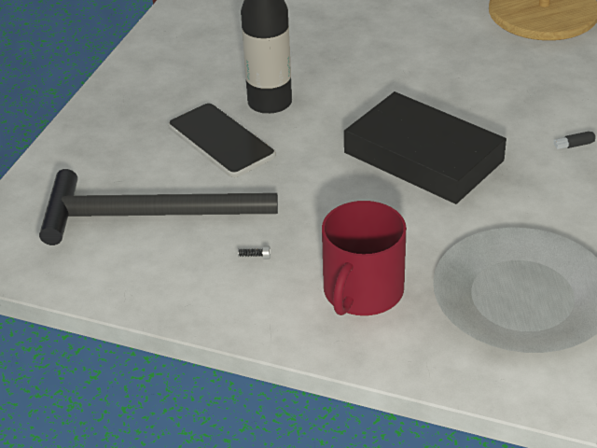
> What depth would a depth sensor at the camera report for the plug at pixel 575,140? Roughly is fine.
1.4 meters.
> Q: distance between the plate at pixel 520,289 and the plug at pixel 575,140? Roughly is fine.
0.3 meters.
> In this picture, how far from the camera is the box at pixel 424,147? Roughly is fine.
1.4 meters.
